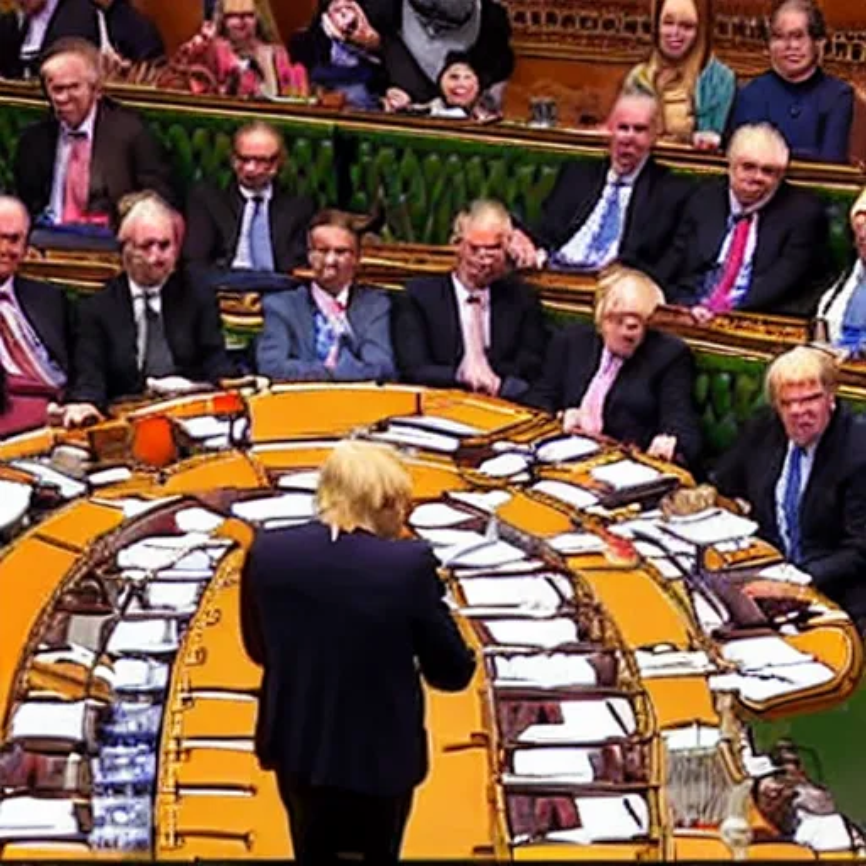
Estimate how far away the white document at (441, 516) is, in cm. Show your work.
Opposite edges: (408, 519), (474, 515)
Actual size: about 14.9 cm
Size in pixels = sqrt((474 - 408)^2 + (519 - 515)^2) = 66 px
Focal length: about 3330 px
Depth = focal length * actual size / size in pixels = 3330 * 14.9 / 66 = 751.8 cm
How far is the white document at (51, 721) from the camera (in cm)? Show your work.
Opposite edges: (10, 722), (93, 721)
Actual size: about 16.8 cm
Size in pixels = sqrt((93 - 10)^2 + (722 - 721)^2) = 83 px
Depth = focal length * actual size / size in pixels = 3330 * 16.8 / 83 = 674.0 cm
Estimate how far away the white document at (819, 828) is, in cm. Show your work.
Opposite edges: (793, 836), (850, 836)
Actual size: about 11.3 cm
Size in pixels = 850 - 793 = 57 px
Depth = focal length * actual size / size in pixels = 3330 * 11.3 / 57 = 660.2 cm
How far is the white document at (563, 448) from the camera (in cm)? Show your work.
Opposite edges: (534, 454), (599, 443)
Actual size: about 15.5 cm
Size in pixels = sqrt((599 - 534)^2 + (454 - 443)^2) = 66 px
Depth = focal length * actual size / size in pixels = 3330 * 15.5 / 66 = 782.0 cm
